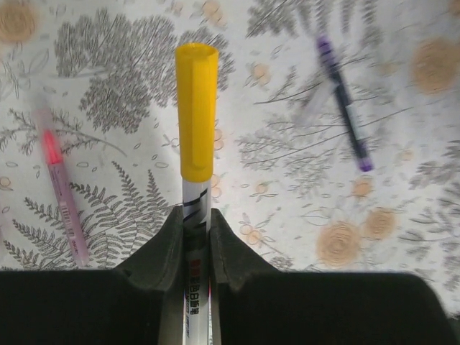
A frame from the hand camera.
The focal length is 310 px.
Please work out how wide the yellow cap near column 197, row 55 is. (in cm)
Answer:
Probably around 1.0 cm.
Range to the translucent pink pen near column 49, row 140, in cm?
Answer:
22.1 cm from the camera.
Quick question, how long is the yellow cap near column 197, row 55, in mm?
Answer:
That's around 41 mm.
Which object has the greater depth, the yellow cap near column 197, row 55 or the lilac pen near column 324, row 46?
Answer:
The lilac pen is more distant.
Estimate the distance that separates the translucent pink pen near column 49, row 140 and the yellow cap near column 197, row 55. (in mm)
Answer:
approx 181 mm
